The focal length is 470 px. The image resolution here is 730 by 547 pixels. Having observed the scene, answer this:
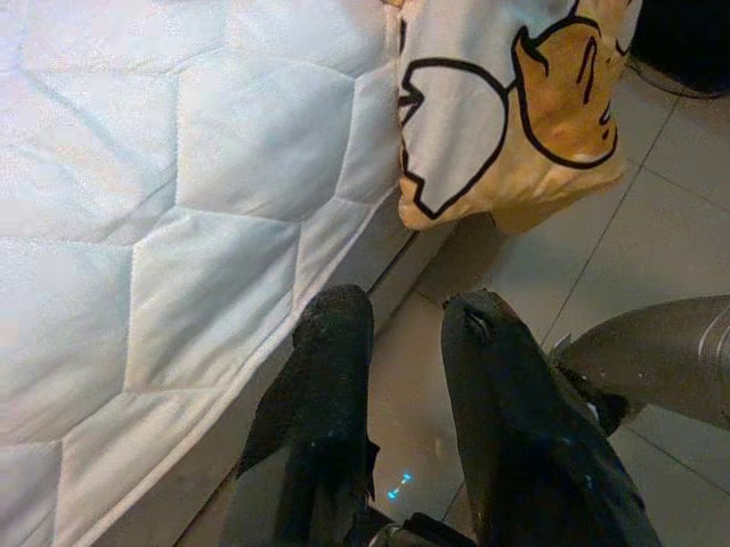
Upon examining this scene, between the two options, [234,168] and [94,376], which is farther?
[234,168]

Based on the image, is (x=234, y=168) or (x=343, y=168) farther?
(x=343, y=168)

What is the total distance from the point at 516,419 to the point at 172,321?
0.246 m

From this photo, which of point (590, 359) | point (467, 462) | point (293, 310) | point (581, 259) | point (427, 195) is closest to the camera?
point (467, 462)

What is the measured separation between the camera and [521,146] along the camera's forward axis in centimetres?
39.3

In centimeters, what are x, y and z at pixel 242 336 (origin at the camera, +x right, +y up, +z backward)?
(-8.1, -4.1, -30.5)

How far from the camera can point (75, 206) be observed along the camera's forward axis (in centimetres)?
25.3

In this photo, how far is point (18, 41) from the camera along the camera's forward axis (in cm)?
28.3

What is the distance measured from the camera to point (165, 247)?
0.878ft

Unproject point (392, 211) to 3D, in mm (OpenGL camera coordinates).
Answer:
(24, 58, -434)

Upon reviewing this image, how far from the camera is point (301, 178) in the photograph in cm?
31.6

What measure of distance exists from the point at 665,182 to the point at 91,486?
44.36 inches

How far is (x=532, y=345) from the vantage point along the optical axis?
75mm

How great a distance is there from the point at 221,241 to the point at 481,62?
8.86 inches

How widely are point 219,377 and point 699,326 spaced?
34.5 cm

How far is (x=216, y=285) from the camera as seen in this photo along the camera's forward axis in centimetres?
28.6

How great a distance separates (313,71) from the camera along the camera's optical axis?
0.312 metres

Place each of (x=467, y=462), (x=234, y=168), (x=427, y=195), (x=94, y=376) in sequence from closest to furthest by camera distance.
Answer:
1. (x=467, y=462)
2. (x=94, y=376)
3. (x=234, y=168)
4. (x=427, y=195)

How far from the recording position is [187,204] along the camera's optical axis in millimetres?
275

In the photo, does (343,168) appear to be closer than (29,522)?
No

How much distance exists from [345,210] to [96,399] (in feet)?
0.666

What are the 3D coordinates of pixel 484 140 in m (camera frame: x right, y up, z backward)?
(0.095, 0.107, -0.376)

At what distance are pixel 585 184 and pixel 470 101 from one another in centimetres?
15.9
